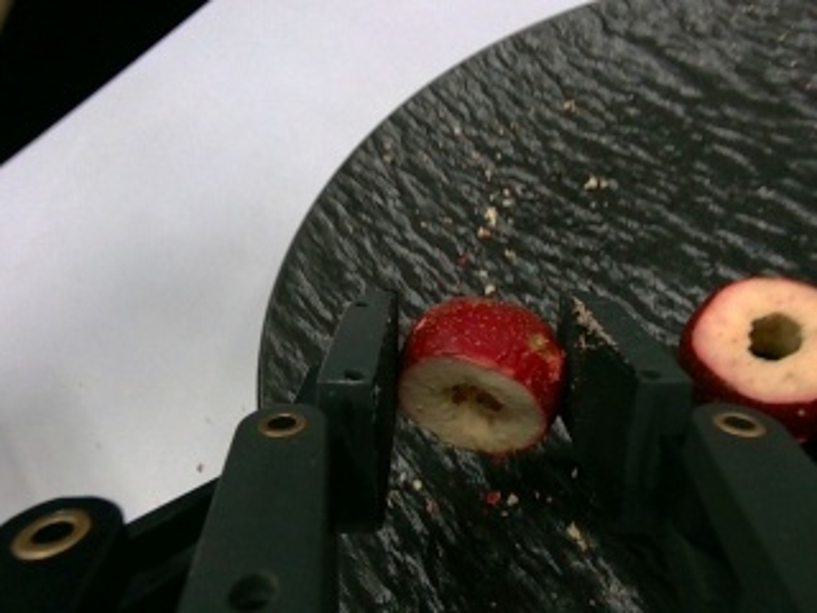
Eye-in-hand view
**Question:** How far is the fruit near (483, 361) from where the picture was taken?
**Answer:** 8.5 cm.

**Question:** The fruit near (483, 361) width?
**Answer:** 2.5 cm.

